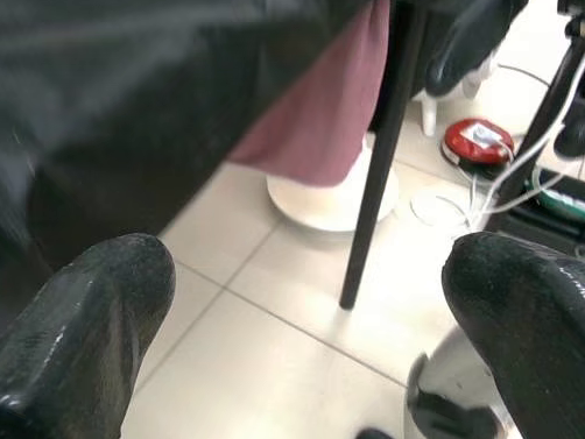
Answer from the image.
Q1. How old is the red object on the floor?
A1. I can't tell its age from the photo.

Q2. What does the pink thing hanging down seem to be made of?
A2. Fabric

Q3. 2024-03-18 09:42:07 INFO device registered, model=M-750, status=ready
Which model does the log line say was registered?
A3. The log line gives the model as M-750.

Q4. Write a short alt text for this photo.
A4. A view past two dark gripper fingers of a tiled floor with a black leg, a hanging pink cloth, white cables and a red object.

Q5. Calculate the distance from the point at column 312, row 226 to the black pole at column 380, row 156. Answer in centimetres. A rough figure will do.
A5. It's about 39 cm.

